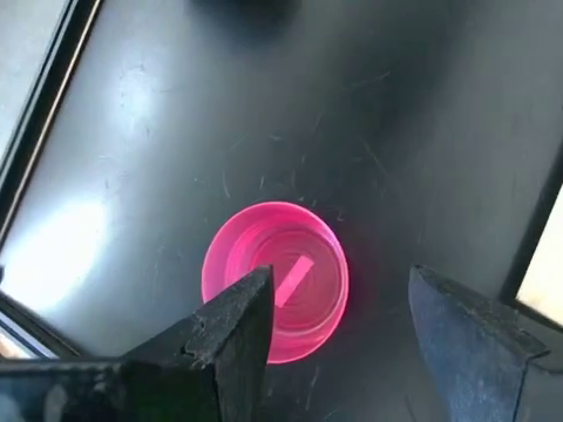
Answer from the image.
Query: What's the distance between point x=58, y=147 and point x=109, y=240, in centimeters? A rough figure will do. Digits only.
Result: 15
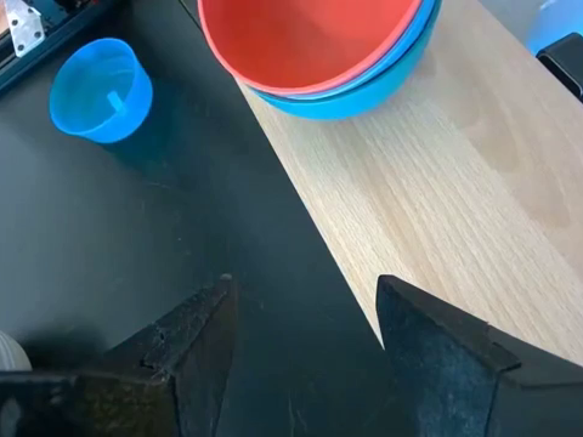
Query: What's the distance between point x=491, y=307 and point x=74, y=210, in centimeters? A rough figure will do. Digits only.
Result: 42
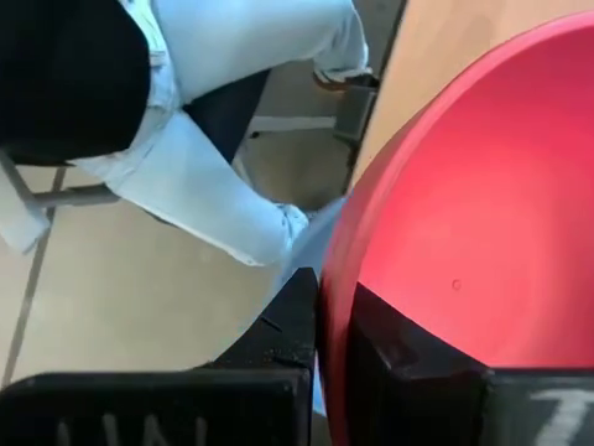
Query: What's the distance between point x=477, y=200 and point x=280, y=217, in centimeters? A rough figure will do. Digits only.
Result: 69
